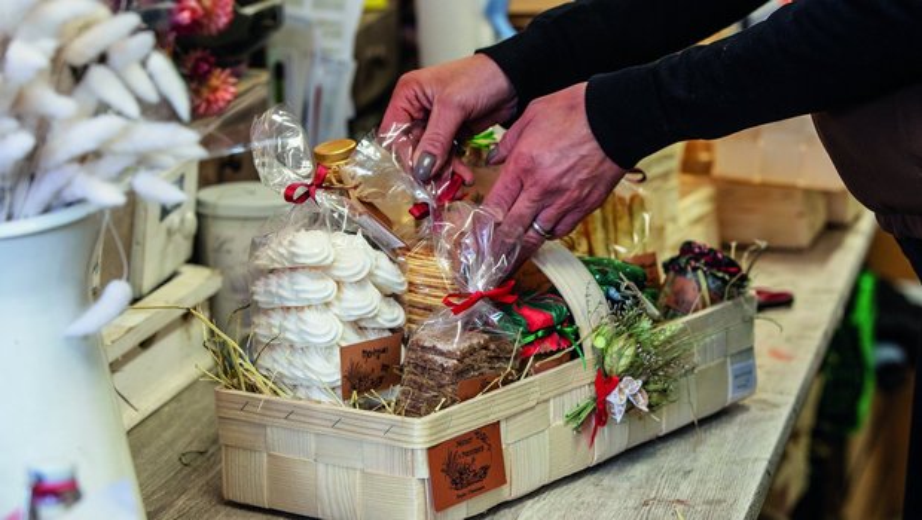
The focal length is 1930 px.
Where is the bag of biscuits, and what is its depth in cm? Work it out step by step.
Position in the image: (321, 280)
Edge pixels: (277, 107), (348, 398)
Span in the image = √((348 - 277)² + (398 - 107)²) = 300 px
Actual span ≈ 24.1 cm
Depth = focal length × actual span / span in the image = 1930 × 24.1 / 300 = 155.0 cm
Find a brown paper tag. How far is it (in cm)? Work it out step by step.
Position in the image: (467, 467)
Edge pixels: (433, 496), (500, 436)
Span in the image = √((500 - 433)² + (496 - 436)²) = 90 px
Actual span ≈ 7.1 cm
Depth = focal length × actual span / span in the image = 1930 × 7.1 / 90 = 152.3 cm
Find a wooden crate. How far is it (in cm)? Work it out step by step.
Position in the image: (159, 343)
Edge pixels: (122, 421), (200, 266)
Span in the image = √((200 - 122)² + (421 - 266)²) = 174 px
Actual span ≈ 16.5 cm
Depth = focal length × actual span / span in the image = 1930 × 16.5 / 174 = 183.0 cm
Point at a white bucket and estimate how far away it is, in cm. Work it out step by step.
Position in the image: (232, 242)
Edge pixels: (226, 332), (238, 183)
Span in the image = √((238 - 226)² + (332 - 183)²) = 149 px
Actual span ≈ 15.3 cm
Depth = focal length × actual span / span in the image = 1930 × 15.3 / 149 = 198.2 cm
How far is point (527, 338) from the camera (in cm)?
158.1
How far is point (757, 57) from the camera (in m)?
1.500
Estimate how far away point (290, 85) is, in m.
2.351
